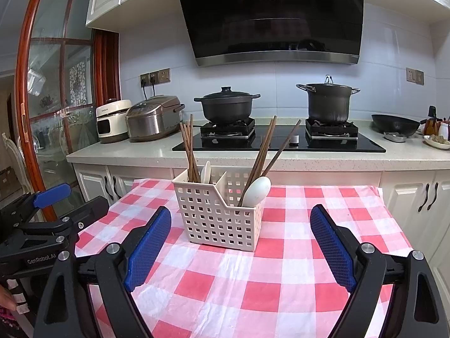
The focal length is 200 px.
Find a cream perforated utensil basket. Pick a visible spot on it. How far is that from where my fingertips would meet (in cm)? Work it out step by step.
Where the fingertips would meet: pixel (242, 210), depth ≈ 12.9 cm
Cream perforated utensil basket: pixel (219, 217), depth ≈ 32.7 cm
Forward = object depth - fingertip depth = 32.7 - 12.9 = 19.8 cm
Right of the fingertips ≈ -3.8 cm
Down from the fingertips ≈ 6.8 cm
Straight-line distance = sqrt(forward^2 + right^2 + down^2) = sqrt(19.8^2 + (-3.8)^2 + 6.8^2) = 21.3 cm
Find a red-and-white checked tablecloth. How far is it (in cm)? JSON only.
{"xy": [271, 289], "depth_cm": 25.6}
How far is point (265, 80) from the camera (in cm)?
105.0
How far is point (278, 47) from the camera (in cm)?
86.9
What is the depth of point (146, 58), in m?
1.128
